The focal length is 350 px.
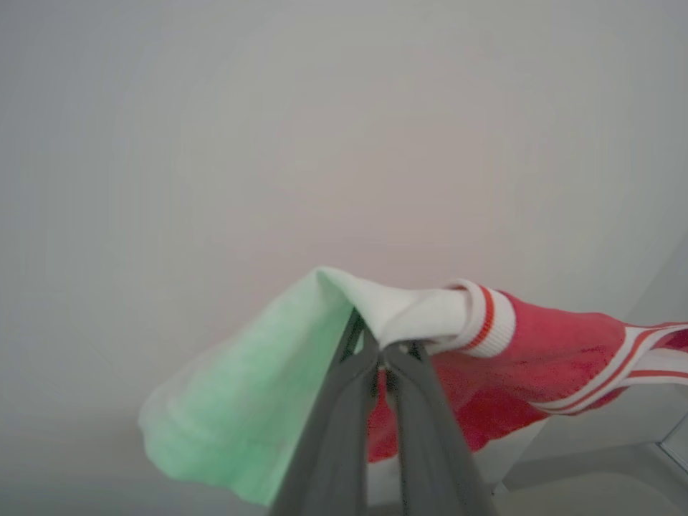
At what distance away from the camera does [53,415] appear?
321 millimetres

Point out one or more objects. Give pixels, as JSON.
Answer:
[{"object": "garment", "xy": [558, 358]}]

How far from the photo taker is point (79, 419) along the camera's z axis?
327mm

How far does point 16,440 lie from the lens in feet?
1.072

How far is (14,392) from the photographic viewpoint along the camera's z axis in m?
0.308

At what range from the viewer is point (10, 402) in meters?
0.311

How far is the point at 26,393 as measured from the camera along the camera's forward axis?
310mm

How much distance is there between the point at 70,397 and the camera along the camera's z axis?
317mm

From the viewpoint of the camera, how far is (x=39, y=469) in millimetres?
342
